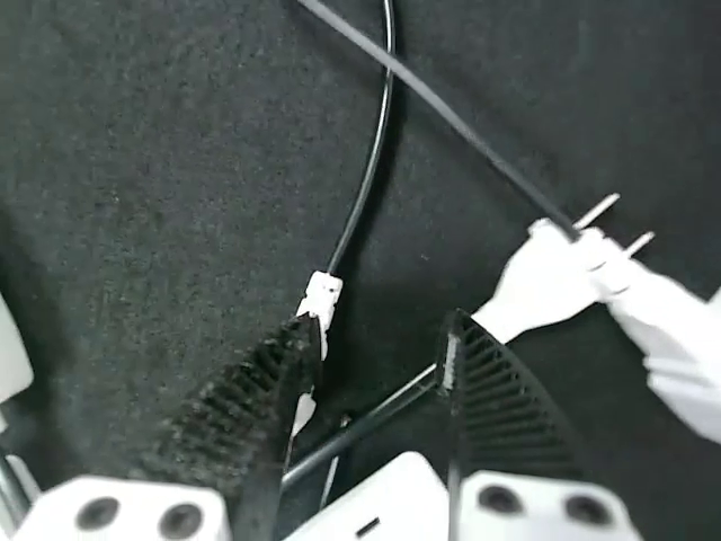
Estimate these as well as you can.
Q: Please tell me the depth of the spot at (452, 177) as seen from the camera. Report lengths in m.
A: 0.124 meters
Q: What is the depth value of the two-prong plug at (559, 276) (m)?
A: 0.112 meters
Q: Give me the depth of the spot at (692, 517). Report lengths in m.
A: 0.130 meters
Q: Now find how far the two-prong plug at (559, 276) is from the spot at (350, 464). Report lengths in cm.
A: 7.1 centimeters
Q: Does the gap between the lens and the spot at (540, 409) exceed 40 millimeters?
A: yes
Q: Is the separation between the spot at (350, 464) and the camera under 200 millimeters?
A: yes
